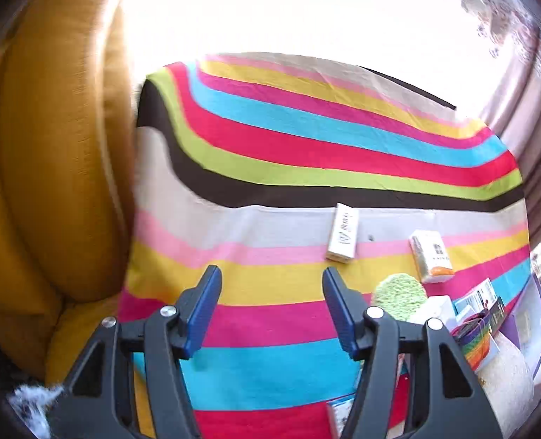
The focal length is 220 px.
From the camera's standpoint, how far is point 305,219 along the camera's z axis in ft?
0.84

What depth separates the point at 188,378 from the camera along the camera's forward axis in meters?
0.13

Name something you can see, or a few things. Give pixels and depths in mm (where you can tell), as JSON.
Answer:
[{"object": "narrow white box", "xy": [342, 237], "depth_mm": 236}, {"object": "tissue pack", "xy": [432, 256], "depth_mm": 215}, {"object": "yellow armchair", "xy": [55, 169]}, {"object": "striped blanket", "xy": [287, 190], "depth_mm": 283}, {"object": "green sponge", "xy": [400, 296], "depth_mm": 187}]

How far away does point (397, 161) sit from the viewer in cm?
37.7

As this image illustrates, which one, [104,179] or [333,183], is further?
[333,183]

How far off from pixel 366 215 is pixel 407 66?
516 millimetres

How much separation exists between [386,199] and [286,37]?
0.40 meters

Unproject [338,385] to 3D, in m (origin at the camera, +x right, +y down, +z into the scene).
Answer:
(0.059, 0.145, 0.141)

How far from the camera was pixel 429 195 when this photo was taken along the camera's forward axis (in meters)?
0.32

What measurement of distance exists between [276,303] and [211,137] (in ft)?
0.71

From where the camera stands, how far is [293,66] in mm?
364

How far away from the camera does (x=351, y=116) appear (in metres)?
0.39

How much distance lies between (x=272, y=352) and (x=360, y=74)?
0.55 meters

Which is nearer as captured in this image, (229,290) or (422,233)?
(229,290)

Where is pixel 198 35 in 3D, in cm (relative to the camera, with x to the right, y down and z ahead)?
(-15.5, -39.1, 31.8)

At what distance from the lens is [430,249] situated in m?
0.22

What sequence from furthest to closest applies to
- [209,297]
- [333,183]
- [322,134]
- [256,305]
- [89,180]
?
[322,134] → [333,183] → [256,305] → [89,180] → [209,297]

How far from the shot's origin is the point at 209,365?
14.1 centimetres
